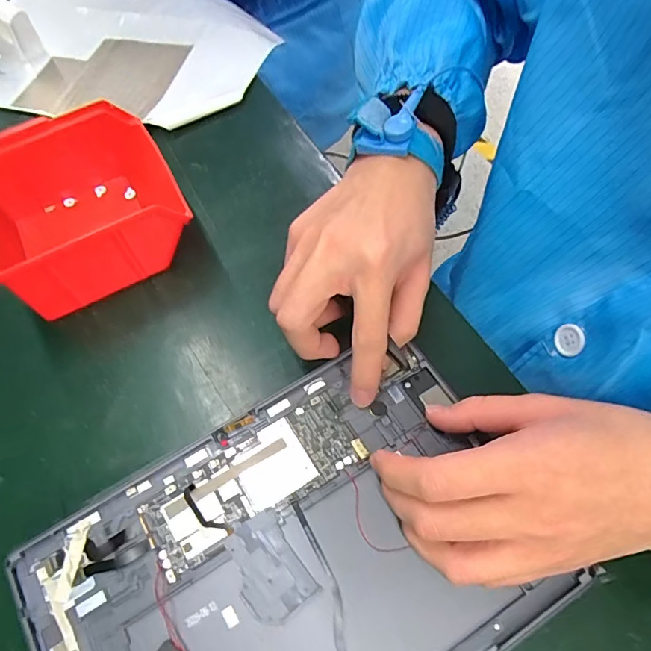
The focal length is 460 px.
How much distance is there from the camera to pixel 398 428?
268 mm

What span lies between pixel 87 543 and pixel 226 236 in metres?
0.230

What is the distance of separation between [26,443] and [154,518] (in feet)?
0.374

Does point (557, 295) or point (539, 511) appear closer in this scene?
point (539, 511)

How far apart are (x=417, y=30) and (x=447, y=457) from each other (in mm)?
267

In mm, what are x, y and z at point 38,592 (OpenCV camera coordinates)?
(-149, 139, 226)

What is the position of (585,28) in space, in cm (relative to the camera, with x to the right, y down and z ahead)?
(13.7, -15.6, 26.3)

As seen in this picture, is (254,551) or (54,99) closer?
(254,551)

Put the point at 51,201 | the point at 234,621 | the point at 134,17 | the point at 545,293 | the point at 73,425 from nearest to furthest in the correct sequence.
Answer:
the point at 234,621
the point at 73,425
the point at 545,293
the point at 51,201
the point at 134,17

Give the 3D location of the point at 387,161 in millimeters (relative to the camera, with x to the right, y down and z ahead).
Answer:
(35, -94, 275)

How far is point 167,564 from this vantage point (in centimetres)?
23.2

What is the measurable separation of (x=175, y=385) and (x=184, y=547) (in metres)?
0.106

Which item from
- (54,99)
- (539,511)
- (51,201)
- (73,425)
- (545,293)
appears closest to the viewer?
(539,511)

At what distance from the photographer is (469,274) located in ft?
1.193

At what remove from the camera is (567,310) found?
0.984 feet

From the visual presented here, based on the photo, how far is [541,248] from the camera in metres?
0.321

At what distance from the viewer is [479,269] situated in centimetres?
35.5

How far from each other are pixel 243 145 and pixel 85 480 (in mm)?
299

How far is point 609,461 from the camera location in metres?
0.199

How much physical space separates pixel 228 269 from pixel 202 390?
9.7 cm

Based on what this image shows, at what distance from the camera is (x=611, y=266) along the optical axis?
0.292 m

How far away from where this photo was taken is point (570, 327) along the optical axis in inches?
11.53

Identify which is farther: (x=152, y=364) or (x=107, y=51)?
(x=107, y=51)
